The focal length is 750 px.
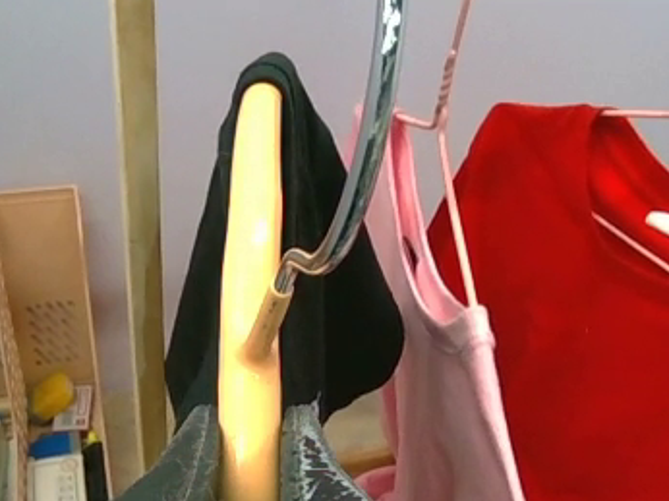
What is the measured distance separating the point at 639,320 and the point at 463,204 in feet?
0.627

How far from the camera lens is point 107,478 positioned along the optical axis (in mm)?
716

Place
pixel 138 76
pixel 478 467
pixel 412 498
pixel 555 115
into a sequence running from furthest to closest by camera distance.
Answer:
pixel 555 115 → pixel 412 498 → pixel 478 467 → pixel 138 76

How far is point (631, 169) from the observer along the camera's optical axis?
56.4 cm

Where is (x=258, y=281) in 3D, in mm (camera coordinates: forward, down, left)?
(148, 6, 15)

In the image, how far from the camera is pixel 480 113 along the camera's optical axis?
0.847 meters

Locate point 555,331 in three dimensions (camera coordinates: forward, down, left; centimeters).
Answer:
(63.4, 6.8, -18.4)

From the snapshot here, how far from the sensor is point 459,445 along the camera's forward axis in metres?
0.397

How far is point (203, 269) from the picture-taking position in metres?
0.216

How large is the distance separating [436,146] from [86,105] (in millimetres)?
377

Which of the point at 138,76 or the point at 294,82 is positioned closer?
the point at 294,82

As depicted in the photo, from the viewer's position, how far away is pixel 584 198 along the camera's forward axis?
1.911 feet

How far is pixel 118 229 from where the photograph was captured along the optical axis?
779mm

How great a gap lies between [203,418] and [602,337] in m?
0.530

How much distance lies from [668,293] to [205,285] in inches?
16.94

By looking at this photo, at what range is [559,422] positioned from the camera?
2.187ft

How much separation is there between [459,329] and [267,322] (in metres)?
0.258

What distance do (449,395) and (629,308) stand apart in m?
0.233

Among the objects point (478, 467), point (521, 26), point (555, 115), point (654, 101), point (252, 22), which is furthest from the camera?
point (654, 101)

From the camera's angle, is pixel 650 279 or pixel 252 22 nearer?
pixel 650 279

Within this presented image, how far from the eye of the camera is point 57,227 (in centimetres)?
73.5

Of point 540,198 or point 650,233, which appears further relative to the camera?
point 540,198

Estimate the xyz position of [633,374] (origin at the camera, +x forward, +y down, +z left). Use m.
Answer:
(0.591, 0.097, -0.233)
